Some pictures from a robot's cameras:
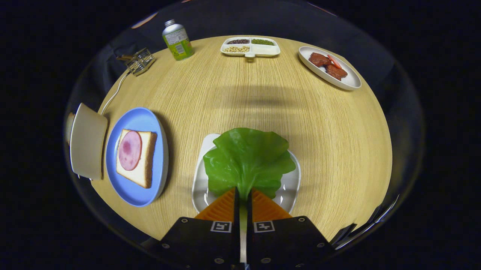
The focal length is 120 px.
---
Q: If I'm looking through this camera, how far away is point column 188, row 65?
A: About 0.241 m.
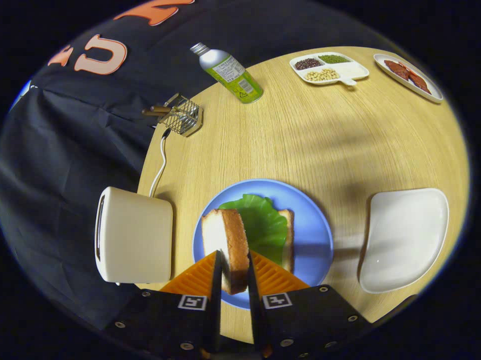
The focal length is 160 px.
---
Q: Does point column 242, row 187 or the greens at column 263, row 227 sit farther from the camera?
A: Point column 242, row 187.
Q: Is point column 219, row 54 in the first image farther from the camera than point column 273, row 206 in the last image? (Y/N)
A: Y.
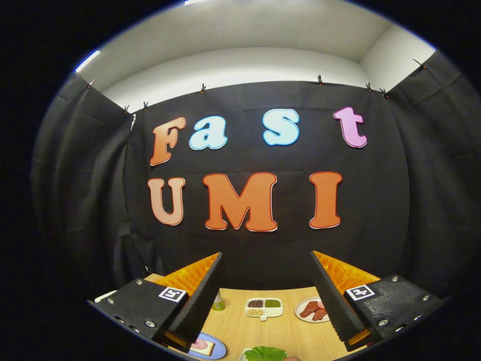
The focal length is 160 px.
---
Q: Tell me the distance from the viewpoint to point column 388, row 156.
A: About 0.614 m.
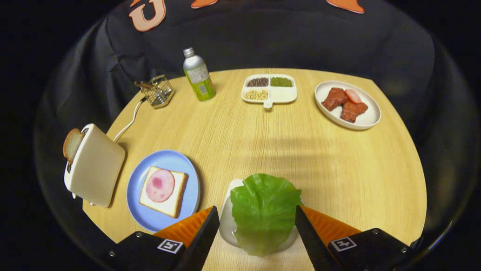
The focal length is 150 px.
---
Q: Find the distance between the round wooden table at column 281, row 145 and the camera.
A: About 0.305 m.
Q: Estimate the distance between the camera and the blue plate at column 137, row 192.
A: About 0.275 m.
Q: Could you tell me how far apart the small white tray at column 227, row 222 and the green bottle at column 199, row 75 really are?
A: About 0.405 m.
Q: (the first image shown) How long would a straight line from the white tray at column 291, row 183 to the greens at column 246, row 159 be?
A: About 0.077 m.
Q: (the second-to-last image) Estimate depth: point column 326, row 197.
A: About 0.674 m.
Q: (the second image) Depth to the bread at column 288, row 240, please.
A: About 0.173 m.
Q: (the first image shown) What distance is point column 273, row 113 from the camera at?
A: About 0.189 m.
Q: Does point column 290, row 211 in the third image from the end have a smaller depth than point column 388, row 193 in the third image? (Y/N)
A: Y.
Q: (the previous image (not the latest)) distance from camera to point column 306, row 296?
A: About 0.532 m.
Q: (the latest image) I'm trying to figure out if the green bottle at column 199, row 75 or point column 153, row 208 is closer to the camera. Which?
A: Point column 153, row 208.
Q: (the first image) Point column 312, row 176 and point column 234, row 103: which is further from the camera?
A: Point column 234, row 103.
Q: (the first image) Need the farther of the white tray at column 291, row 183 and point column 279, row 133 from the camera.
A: Point column 279, row 133.
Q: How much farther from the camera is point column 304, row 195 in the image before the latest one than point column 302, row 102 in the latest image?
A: 0.326 m.
